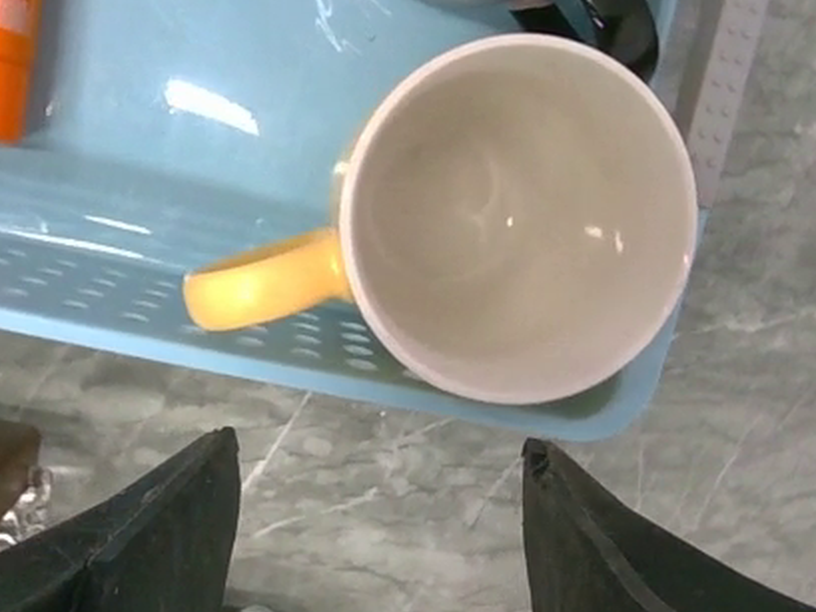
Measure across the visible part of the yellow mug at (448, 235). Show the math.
Actual size ≈ 7.6 cm
Endpoints: (357, 135), (587, 387)
Size in the image = √((587 - 357)² + (387 - 135)²) = 341 px
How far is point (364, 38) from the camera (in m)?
0.276
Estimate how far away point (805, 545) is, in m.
0.333
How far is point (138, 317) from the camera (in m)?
0.218
